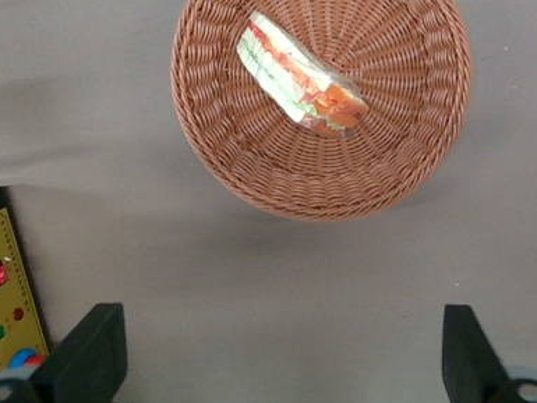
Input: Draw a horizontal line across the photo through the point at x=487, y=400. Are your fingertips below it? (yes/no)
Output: no
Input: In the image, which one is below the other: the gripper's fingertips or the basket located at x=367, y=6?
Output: the gripper's fingertips
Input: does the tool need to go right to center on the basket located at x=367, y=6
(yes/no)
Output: yes
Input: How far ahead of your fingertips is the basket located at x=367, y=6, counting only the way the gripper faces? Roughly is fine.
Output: 0.41 m
